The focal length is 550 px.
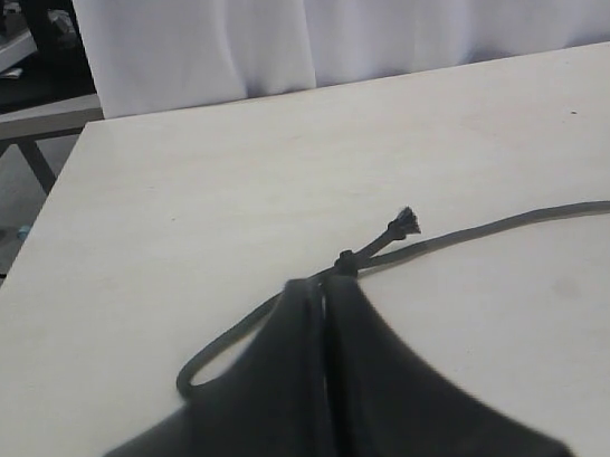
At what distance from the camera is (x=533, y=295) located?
36.1cm

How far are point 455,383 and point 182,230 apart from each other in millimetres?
255

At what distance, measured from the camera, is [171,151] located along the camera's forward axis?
0.581 meters

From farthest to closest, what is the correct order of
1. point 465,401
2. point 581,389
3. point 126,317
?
point 126,317, point 581,389, point 465,401

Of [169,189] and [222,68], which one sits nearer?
[169,189]

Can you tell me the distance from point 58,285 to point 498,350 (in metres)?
0.321

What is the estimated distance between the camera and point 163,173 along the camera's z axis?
1.790ft

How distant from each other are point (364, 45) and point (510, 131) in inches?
8.37

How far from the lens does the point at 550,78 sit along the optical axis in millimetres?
609

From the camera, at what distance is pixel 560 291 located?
361mm

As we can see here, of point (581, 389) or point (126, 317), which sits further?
point (126, 317)

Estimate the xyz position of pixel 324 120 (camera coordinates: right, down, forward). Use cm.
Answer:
(2.1, -11.9, 59.7)

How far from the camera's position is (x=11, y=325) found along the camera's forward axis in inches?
15.90

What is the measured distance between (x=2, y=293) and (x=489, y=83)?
524mm

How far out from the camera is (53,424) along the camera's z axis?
0.334m

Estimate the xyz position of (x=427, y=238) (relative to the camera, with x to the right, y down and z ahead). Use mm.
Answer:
(93, 8, 418)

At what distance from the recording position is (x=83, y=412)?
1.106 feet

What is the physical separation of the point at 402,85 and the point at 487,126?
140mm

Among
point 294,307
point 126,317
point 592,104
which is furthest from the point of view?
point 592,104

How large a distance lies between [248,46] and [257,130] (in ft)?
0.354

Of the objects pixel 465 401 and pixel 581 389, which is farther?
pixel 581 389

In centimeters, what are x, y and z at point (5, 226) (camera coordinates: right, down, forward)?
(-95.7, -1.0, 180.4)

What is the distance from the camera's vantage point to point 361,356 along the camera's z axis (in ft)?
0.272
